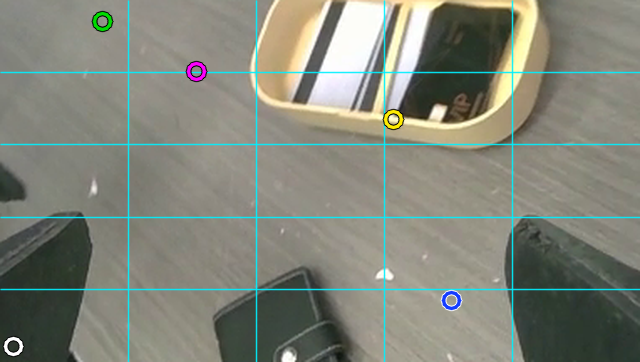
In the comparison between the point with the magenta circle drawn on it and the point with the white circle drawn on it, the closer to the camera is the point with the white circle drawn on it.
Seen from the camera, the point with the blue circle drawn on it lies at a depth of 412 millimeters.
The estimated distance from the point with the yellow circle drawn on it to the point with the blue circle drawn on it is 107 millimeters.
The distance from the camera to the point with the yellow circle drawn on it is 417 millimeters.
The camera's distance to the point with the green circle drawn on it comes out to 668 millimeters.
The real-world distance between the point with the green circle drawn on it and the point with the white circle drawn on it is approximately 603 millimeters.
